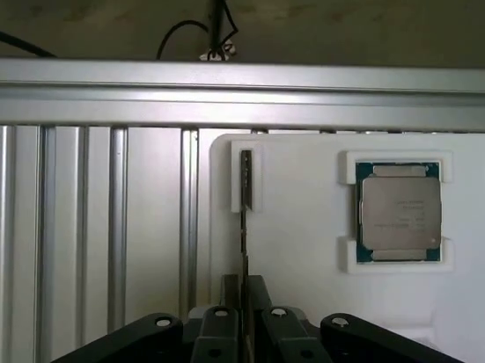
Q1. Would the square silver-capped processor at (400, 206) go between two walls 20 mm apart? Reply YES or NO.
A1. NO

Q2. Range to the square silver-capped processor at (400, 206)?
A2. The depth is 179 mm.

